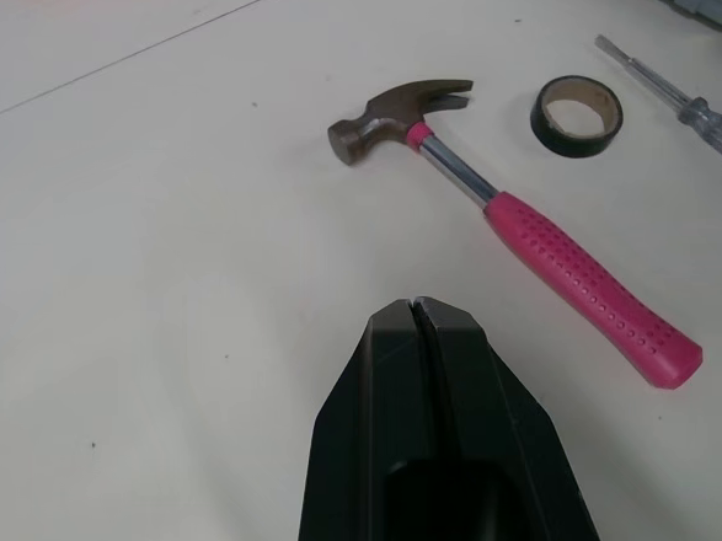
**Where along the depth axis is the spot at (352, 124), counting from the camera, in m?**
0.218 meters.

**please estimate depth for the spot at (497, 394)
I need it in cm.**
6.6 centimeters.

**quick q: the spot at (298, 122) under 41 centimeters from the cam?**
Yes.

